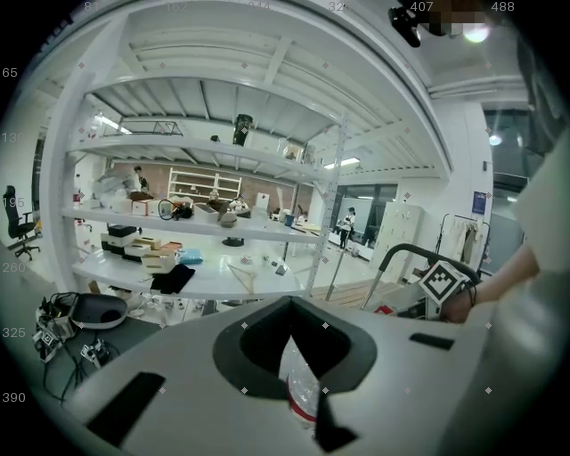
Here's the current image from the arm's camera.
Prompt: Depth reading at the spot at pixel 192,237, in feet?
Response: 9.7

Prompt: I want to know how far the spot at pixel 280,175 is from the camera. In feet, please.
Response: 3.5

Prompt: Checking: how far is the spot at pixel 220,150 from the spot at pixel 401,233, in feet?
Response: 11.9

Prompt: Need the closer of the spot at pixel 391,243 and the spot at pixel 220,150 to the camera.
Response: spot at pixel 220,150

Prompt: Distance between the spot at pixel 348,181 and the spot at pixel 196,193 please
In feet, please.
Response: 19.7

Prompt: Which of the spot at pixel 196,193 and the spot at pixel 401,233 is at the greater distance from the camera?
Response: spot at pixel 196,193

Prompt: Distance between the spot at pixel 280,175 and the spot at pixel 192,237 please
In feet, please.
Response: 10.0

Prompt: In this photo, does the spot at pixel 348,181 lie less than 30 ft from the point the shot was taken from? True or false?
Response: true

